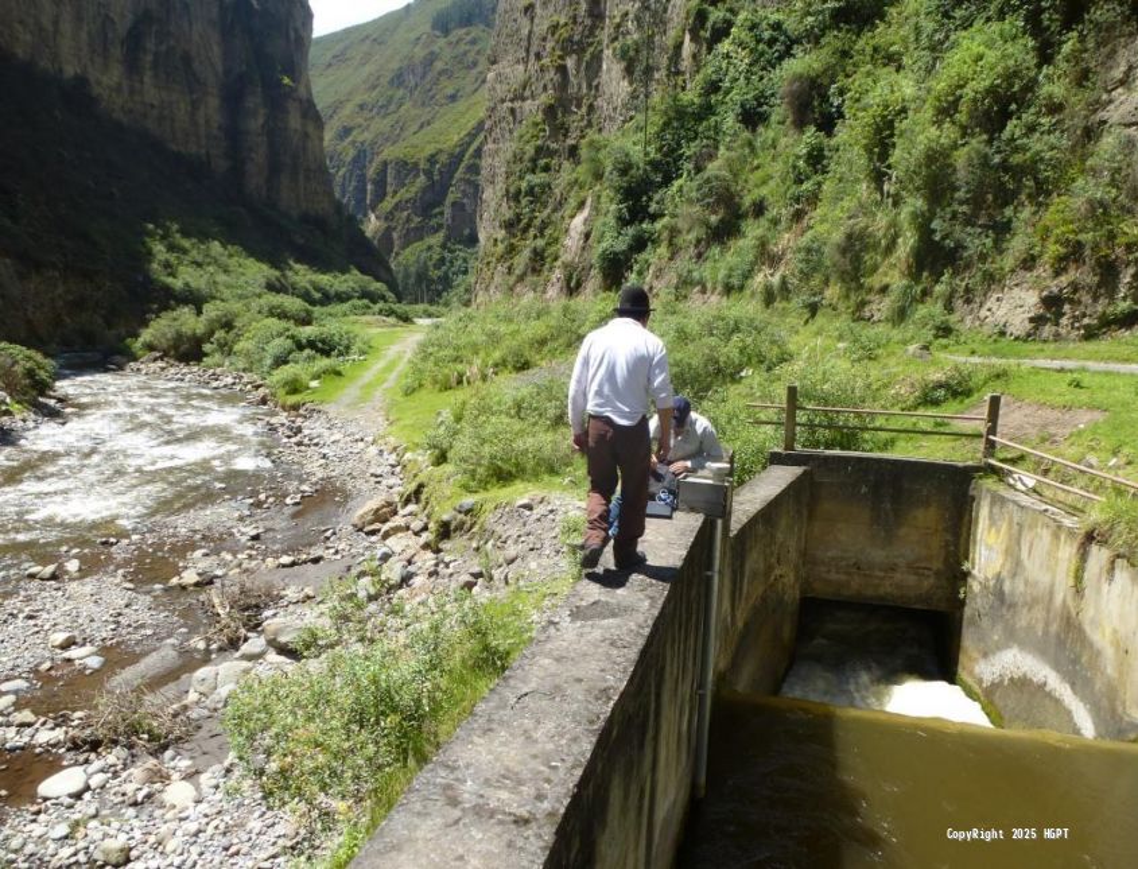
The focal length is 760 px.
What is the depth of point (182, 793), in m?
7.28
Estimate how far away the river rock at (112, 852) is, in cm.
657.8
